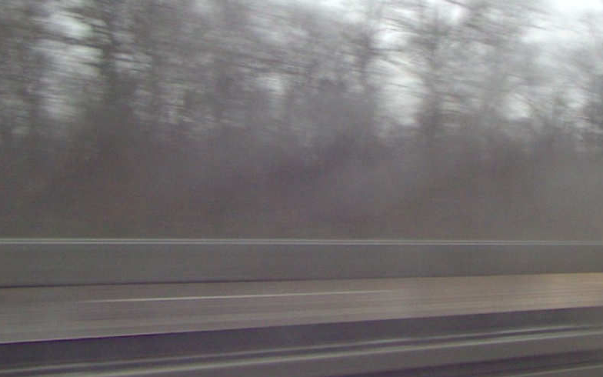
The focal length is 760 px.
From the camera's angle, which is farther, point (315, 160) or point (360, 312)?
point (315, 160)

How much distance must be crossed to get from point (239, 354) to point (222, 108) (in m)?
34.7

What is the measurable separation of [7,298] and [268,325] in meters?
1.65

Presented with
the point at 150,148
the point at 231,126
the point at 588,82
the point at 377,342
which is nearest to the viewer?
the point at 377,342

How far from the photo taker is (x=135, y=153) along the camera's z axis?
100 feet

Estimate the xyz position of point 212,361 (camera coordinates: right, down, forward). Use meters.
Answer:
(-0.39, 0.73, 3.31)

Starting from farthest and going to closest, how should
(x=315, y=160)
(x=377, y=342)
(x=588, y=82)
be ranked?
(x=588, y=82) > (x=315, y=160) > (x=377, y=342)

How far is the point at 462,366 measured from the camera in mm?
4084

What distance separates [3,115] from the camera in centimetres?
3162

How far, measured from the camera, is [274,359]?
3.46 m

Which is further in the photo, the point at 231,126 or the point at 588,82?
the point at 588,82

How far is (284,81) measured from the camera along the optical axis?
36.0 metres

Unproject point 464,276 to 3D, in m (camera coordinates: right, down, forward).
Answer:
(0.93, 0.48, 4.31)

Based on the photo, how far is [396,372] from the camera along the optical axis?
12.6 ft

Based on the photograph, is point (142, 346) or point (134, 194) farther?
point (134, 194)

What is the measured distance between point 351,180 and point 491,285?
3287 centimetres

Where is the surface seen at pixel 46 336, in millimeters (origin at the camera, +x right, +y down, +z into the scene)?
(-1265, 708, 3726)

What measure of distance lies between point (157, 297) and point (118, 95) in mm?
29286

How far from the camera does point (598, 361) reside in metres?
4.59

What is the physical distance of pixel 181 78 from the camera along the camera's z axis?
1050 inches

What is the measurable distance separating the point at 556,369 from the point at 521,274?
0.56m

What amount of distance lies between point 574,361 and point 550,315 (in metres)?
1.13

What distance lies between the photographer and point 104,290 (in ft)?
10.8
